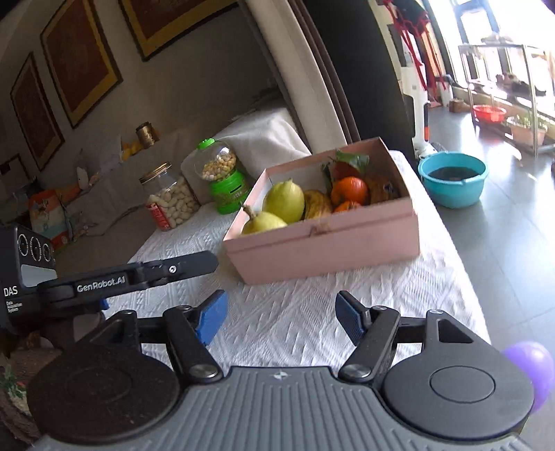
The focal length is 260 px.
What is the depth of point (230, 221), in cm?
48.3
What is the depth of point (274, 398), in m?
0.048
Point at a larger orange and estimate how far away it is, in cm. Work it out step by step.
Pixel: (351, 188)
Opposite edges: (331, 192), (368, 190)
Size in pixels = √((368 - 331)² + (192 - 190)²) = 37 px
Real size ≈ 4.8 cm
Distance from the camera = focal length × real size / size in pixels = 260 × 4.8 / 37 = 33.7 cm
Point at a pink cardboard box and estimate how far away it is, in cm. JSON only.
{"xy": [376, 233], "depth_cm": 22.9}
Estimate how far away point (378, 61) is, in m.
0.773
